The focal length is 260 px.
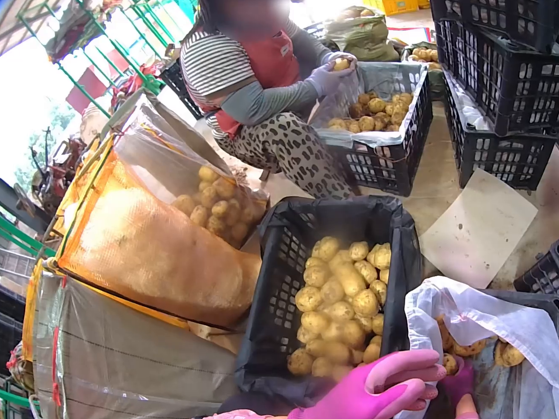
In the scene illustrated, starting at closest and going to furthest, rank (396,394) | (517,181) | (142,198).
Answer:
(396,394) → (142,198) → (517,181)

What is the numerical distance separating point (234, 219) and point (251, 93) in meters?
0.474

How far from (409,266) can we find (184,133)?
88.1 centimetres

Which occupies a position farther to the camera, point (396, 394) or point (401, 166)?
point (401, 166)

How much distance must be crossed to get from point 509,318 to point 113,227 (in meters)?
0.775

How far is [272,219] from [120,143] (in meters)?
0.465

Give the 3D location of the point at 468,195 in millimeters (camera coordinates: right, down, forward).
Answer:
(634, -69, 717)

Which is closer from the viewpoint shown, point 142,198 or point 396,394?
point 396,394

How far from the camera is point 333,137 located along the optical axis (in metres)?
0.785

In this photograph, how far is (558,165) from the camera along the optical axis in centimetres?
57.2

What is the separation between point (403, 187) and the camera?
83.4 cm

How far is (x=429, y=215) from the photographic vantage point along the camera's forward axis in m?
0.772

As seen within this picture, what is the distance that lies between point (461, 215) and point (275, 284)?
639 millimetres

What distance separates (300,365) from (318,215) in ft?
1.454

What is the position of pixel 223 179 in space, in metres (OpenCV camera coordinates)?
(-0.212, -0.115, 0.968)

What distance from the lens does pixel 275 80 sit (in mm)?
779

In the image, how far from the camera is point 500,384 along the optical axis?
1.246ft

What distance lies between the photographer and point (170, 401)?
0.417 meters

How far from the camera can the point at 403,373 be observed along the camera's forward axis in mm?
198

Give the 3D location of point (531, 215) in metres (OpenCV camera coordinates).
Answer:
(0.816, -0.014, 0.562)

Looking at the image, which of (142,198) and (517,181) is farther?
(517,181)

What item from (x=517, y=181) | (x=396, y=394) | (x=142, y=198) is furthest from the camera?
(x=517, y=181)

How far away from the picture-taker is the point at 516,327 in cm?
27.6
